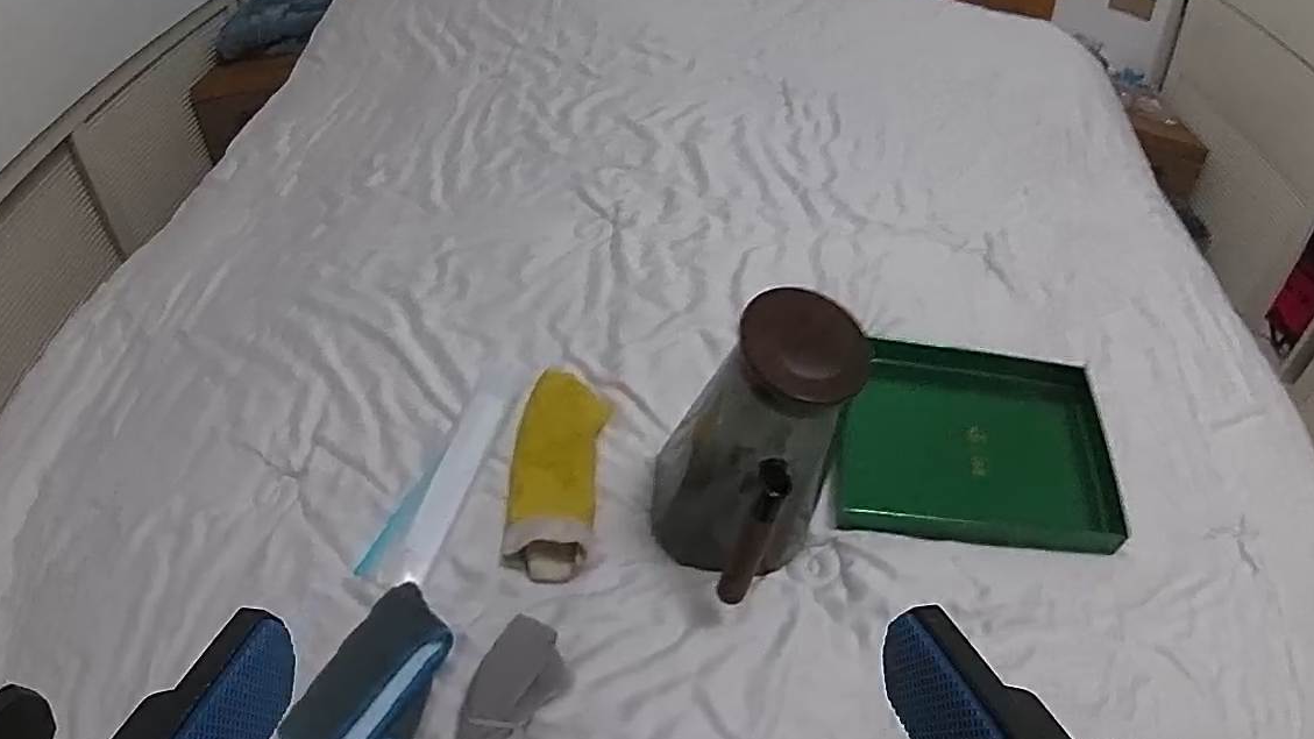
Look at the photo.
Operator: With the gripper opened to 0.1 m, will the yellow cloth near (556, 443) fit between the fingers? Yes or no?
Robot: yes
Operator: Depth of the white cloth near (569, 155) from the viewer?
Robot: About 87.5 cm from the camera.
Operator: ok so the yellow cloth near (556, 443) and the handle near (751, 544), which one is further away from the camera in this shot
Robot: The yellow cloth is the farther one.
